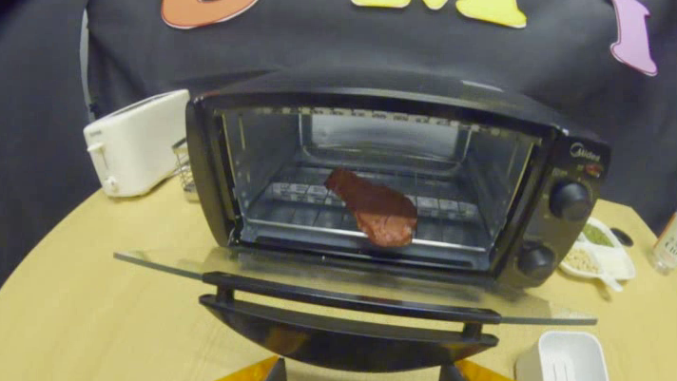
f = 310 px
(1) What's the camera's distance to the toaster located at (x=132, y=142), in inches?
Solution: 16.2
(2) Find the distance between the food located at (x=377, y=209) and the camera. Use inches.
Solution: 11.2
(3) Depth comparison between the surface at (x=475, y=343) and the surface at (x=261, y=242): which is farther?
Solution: surface at (x=261, y=242)
